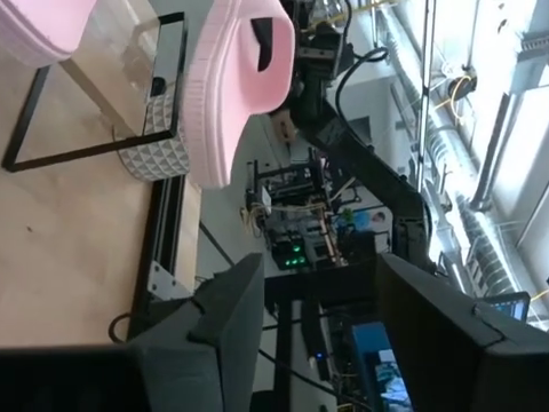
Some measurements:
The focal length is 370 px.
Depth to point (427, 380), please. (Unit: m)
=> 0.076
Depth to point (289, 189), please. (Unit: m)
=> 4.390
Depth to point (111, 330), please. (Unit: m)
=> 0.485
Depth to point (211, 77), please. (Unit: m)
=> 0.235
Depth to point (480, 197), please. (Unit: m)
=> 4.128
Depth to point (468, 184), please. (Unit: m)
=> 4.360
